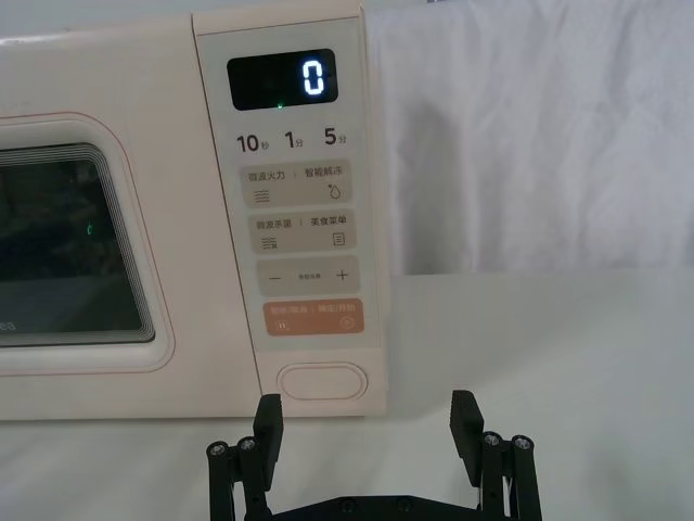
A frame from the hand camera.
Estimate how far from the lens the blank pill-shaped button at column 322, row 383 is. (Unit: metres) Round it. Leave out the unit. 0.27
Need depth of the spot at column 383, row 25 from the camera. (Unit: metres) Round it. Leave out the unit. 0.49
Need depth of the spot at column 185, row 89 from the camera. (Unit: metres) Round it. Leave out the unit. 0.21
Tell me which of the spot at column 532, row 59 and the spot at column 240, row 422 sits nearer to the lens. spot at column 240, row 422
